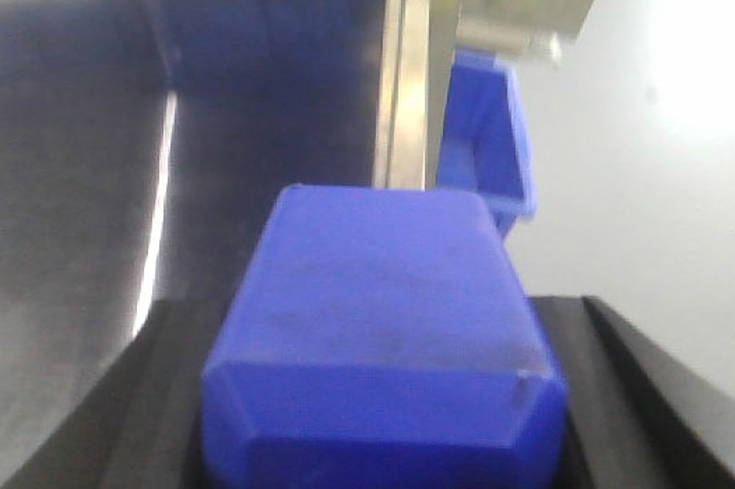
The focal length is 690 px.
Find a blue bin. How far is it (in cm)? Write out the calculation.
Position in the image: (383, 376)
Opposite edges: (213, 350), (549, 350)
Span in pixels = 549 - 213 = 336 px
True span ~ 3.8 cm
Depth = focal length * true span / span in pixels = 690 * 3.8 / 336 = 7.8 cm
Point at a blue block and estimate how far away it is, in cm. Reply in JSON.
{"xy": [485, 148], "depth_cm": 137.1}
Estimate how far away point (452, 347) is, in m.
0.079
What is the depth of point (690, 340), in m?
1.281
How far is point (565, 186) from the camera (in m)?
1.531
